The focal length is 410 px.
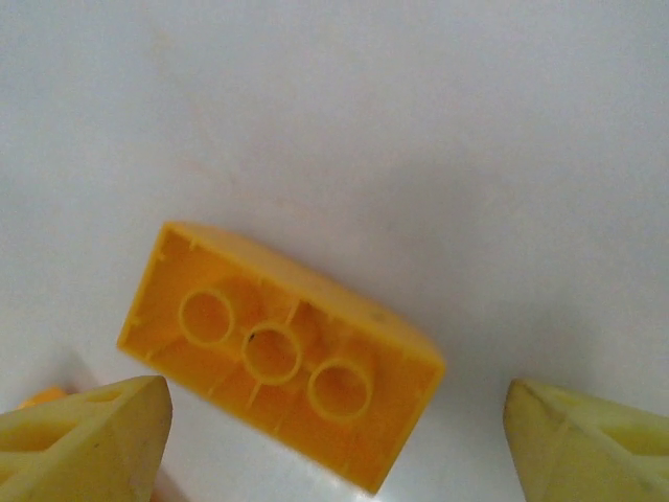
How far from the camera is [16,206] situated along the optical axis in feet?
0.388

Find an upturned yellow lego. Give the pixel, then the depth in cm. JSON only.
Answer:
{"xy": [277, 350], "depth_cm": 8.7}

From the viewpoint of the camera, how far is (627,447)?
72mm

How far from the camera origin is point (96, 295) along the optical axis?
11.6 centimetres

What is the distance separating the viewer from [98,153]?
11.1 centimetres

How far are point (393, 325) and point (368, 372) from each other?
0.013 m

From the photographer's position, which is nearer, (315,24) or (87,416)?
(87,416)

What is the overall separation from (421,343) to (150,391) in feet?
0.190

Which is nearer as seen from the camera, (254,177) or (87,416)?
(87,416)

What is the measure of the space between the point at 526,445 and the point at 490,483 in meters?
0.023

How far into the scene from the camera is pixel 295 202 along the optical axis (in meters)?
0.102

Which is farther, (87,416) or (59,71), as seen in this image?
(59,71)

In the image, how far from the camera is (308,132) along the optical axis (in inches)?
3.94

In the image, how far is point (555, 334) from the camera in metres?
0.094

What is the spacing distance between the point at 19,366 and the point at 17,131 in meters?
0.070

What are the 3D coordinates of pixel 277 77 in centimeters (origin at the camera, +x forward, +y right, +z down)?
(10.0, -1.3, -4.2)

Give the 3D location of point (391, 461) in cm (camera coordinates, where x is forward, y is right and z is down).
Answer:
(8.2, 1.2, 4.2)

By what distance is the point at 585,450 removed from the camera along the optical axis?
0.066 m
